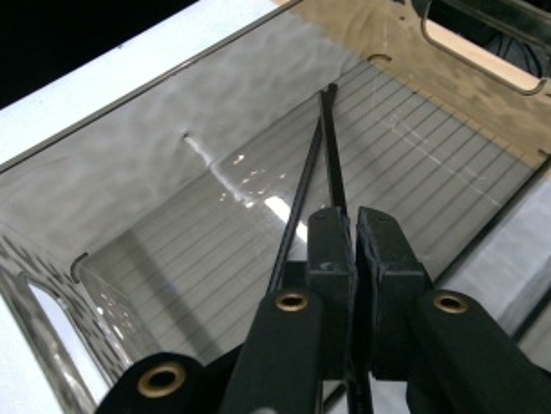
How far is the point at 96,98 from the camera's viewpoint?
30.1 centimetres

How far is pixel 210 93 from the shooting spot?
0.216m

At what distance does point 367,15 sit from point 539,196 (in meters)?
0.160

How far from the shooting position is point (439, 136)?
0.244m

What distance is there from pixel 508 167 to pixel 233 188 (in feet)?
0.550

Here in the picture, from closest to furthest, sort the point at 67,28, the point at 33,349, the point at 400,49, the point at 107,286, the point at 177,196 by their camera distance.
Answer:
the point at 33,349
the point at 107,286
the point at 177,196
the point at 400,49
the point at 67,28

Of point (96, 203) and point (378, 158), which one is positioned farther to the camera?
point (378, 158)

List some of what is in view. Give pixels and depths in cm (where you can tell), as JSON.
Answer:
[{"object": "thin black chopstick", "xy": [331, 147]}, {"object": "bin", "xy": [152, 136], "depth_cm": 21.0}]

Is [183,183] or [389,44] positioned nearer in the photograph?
[183,183]

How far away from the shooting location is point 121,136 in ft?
0.649

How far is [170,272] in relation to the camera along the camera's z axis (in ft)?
0.726

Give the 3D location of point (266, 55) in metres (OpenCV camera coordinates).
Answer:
(-0.005, -0.086, 0.225)

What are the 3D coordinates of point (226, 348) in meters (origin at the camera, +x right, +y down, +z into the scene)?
(-0.024, 0.070, 0.196)

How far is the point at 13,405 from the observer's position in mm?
199

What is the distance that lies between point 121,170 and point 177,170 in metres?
0.034

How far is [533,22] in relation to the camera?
187mm

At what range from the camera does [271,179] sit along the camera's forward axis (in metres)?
0.242

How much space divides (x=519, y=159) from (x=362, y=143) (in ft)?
0.317
